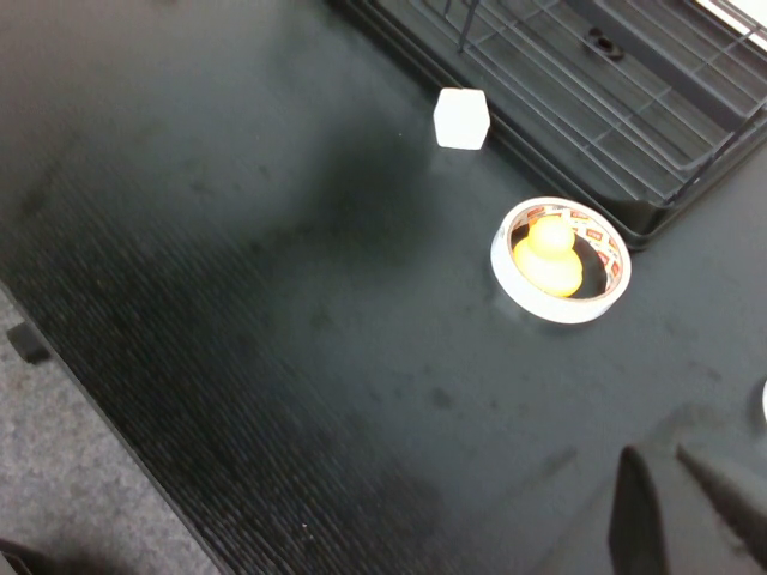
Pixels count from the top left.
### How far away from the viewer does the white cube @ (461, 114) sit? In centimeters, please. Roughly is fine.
55cm

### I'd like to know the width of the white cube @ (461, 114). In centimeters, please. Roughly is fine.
4cm

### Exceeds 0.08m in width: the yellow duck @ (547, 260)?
no

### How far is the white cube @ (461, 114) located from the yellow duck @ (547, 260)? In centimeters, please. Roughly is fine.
14cm

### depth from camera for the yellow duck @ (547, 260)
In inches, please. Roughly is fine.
20in

